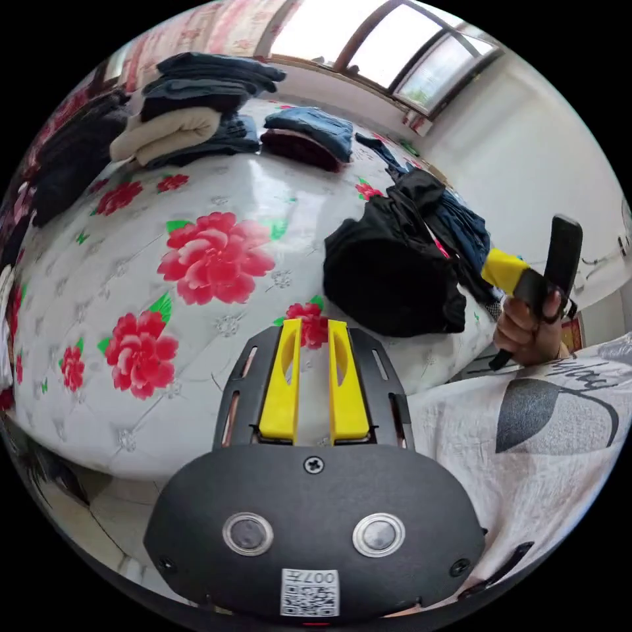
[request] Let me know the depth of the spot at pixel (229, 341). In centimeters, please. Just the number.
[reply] 22.1
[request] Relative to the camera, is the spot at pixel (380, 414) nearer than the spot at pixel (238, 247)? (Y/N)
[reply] Y.
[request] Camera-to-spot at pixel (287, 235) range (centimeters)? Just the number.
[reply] 30.6
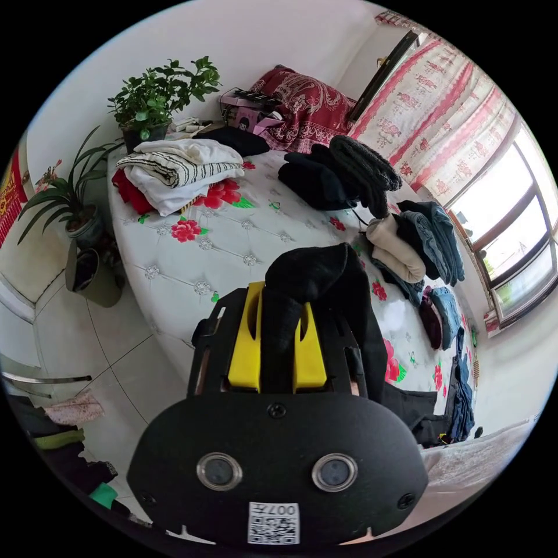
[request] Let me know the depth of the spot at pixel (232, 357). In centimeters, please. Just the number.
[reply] 7.0
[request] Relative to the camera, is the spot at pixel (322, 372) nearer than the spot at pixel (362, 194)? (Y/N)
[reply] Y.
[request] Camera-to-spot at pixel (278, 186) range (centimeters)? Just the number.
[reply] 52.8
